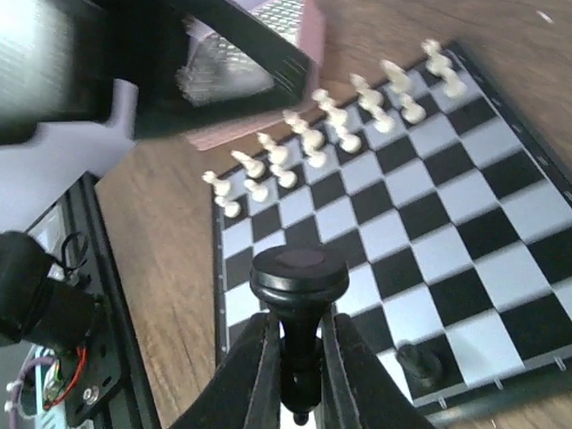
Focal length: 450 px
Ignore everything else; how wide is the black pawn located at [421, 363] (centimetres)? Approx. 2 centimetres.
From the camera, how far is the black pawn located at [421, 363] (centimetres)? Approx. 25 centimetres.
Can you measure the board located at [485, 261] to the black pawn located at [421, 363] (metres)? Approx. 0.07 metres.
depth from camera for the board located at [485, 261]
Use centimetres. Approx. 27 centimetres.
